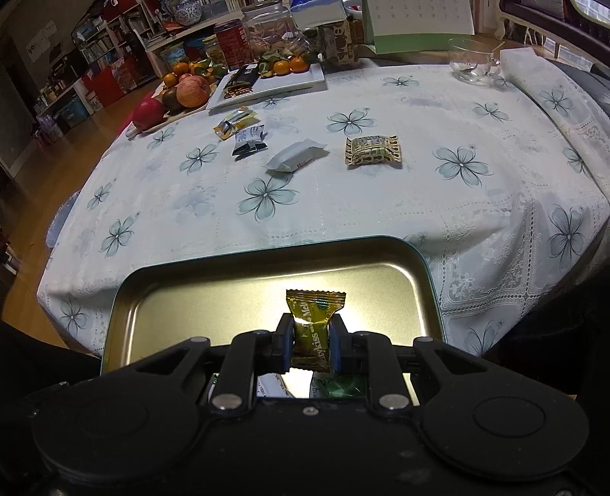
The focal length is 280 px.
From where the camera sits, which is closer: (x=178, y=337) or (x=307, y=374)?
(x=307, y=374)

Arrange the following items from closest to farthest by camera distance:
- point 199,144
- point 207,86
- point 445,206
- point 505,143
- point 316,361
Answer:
point 316,361
point 445,206
point 505,143
point 199,144
point 207,86

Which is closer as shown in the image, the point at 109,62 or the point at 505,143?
the point at 505,143

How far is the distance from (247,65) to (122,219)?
502mm

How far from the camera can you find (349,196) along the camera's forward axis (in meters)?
0.317

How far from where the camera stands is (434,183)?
306 mm

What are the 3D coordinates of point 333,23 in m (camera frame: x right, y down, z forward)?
(0.043, -0.457, 0.439)

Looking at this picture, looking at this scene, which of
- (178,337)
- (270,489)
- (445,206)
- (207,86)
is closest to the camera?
(270,489)

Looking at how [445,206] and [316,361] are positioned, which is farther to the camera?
[445,206]

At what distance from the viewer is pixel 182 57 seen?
6.215 feet

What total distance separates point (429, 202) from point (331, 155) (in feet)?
0.477

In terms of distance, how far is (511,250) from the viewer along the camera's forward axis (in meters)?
0.243

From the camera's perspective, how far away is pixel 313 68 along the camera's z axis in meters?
0.524

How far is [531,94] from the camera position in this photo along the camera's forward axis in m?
0.365

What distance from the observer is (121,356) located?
235mm

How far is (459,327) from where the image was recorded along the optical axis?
25.4 cm

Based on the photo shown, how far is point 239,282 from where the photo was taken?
270mm

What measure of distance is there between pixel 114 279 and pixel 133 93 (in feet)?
8.949

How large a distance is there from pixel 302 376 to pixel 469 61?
616 millimetres

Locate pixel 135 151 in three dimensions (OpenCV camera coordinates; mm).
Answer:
(-392, -219, 516)

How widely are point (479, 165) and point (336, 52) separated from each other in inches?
15.63

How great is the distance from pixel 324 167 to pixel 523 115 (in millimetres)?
386

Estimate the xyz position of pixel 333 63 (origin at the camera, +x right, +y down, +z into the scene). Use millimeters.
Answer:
(46, -410, 527)
